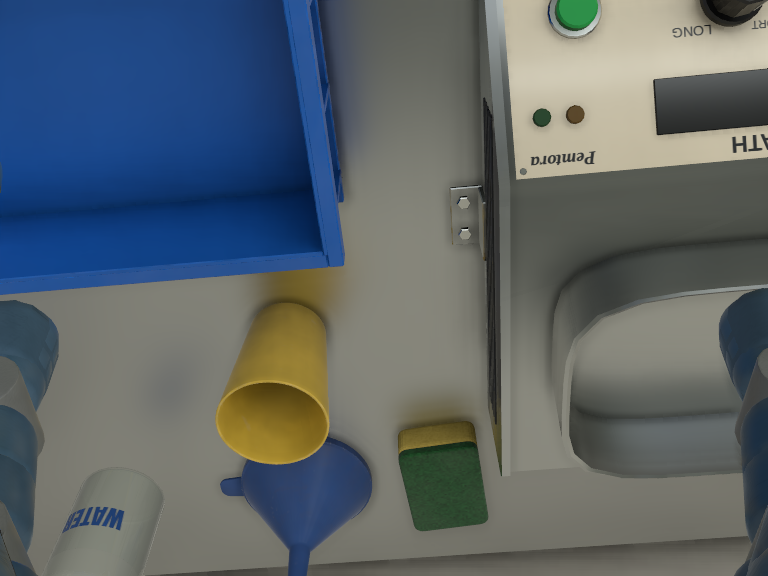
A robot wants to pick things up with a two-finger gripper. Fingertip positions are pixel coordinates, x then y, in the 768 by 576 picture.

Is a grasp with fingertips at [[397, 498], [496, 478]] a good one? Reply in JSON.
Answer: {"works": true}

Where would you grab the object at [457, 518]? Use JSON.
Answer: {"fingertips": [[392, 475], [493, 462]]}

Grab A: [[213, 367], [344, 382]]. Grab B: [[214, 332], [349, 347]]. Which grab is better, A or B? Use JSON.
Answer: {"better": "A", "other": "slips"}

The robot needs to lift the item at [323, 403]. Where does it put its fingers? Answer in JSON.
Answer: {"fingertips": [[211, 382], [342, 403]]}

